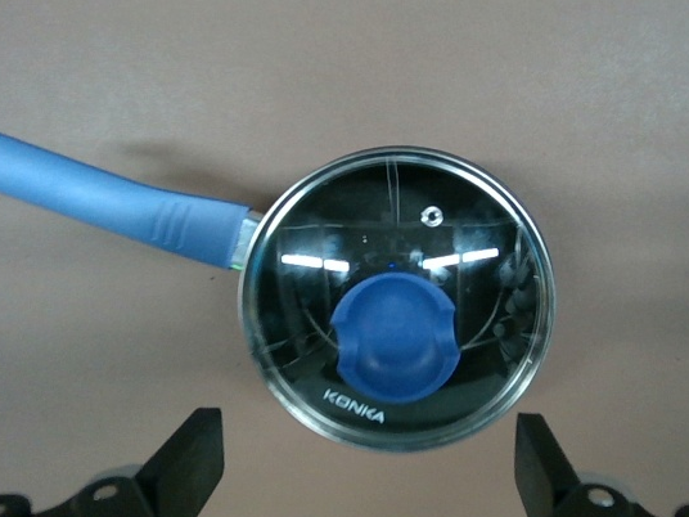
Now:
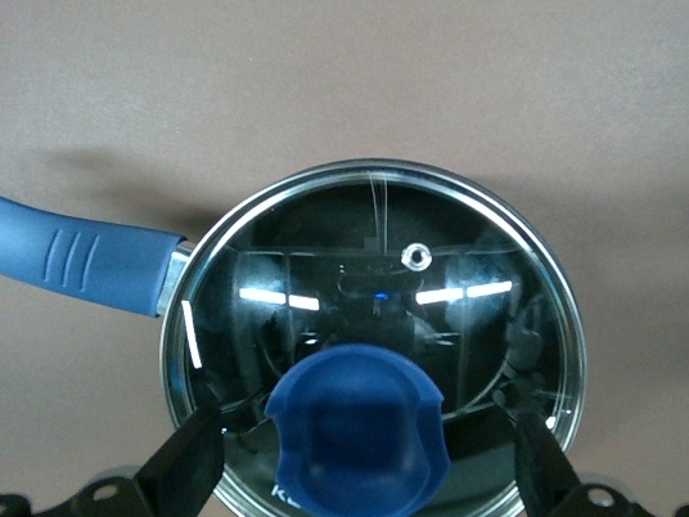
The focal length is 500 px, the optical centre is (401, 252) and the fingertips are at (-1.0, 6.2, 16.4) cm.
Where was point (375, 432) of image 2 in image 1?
[409, 334]
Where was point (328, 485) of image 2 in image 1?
[375, 373]
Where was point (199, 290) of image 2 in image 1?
[266, 248]
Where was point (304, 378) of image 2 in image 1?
[359, 296]
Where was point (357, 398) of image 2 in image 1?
[395, 310]
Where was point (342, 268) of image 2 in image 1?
[365, 237]
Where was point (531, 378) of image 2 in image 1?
[525, 316]
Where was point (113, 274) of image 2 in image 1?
[202, 235]
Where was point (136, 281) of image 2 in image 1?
[218, 240]
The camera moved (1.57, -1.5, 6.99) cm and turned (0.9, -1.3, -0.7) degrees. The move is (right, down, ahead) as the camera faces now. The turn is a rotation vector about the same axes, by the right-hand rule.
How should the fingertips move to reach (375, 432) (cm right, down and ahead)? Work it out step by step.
In image 1: (409, 334)
Lens distortion: small
With the camera's turn undone = (409, 334) rotated by (-0.9, 1.3, 0.7) degrees = (419, 342)
Shift in y = 342 - 432 = -90 px
Pixels from centre = 342 - 252 = 90 px
Depth = (focal length · move down - pixels from centre · move ahead) / shift = (500 · (-1.5) - 90 · 6.99) / (-90) = (-750 - 629.1) / (-90) = -1379.1 / (-90) = 15.3 cm
Right of the camera = (x - centre x) · depth / focal length = (375 - 401) · 15.3 / 500 = -0.8 cm
Down from the camera = (y - centre y) · depth / focal length = (432 - 252) · 15.3 / 500 = 5.5 cm
Offset = (right, down, depth) - fingertips = (-0.8, 5.5, 15.3) - (-1.0, 6.2, 16.4) = (0.2, -0.7, -1.1) cm
Is that point where the fingertips would close? yes
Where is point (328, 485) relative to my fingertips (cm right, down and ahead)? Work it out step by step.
In image 1: (375, 373)
Lens distortion: small
With the camera's turn undone = (375, 373) rotated by (-0.9, 1.3, 0.7) degrees = (385, 381)
Shift in y = 381 - 485 = -104 px
Pixels from centre = 381 - 252 = 129 px
Depth = (focal length · move down - pixels from centre · move ahead) / shift = (500 · (-1.5) - 129 · 6.99) / (-104) = (-750 - 901.71) / (-104) = -1651.71 / (-104) = 15.9 cm
Right of the camera = (x - centre x) · depth / focal length = (328 - 401) · 15.9 / 500 = -2.3 cm
Down from the camera = (y - centre y) · depth / focal length = (485 - 252) · 15.9 / 500 = 7.4 cm
Offset = (right, down, depth) - fingertips = (-2.3, 7.4, 15.9) - (-1.0, 6.2, 16.4) = (-1.3, 1.2, -0.5) cm
Is that point where the fingertips would close? maybe
